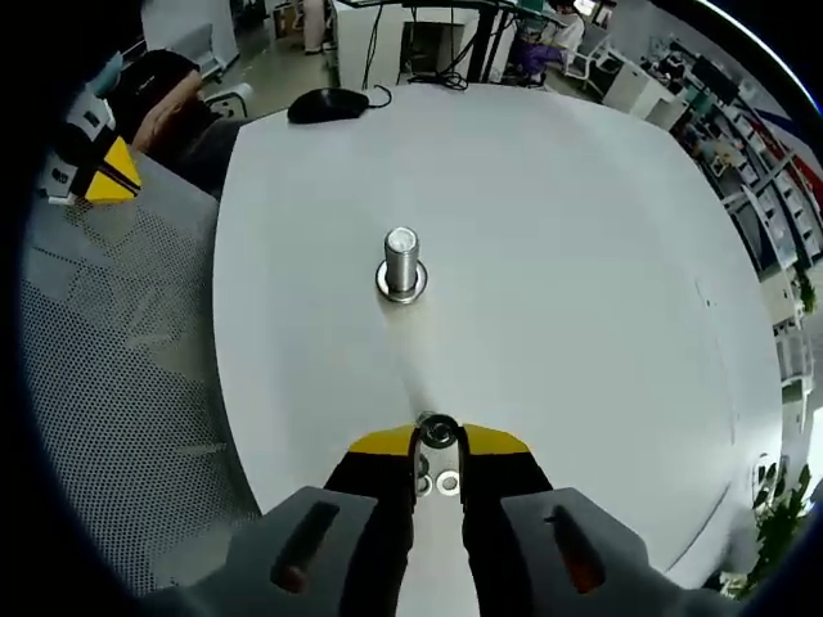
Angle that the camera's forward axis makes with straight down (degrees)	20
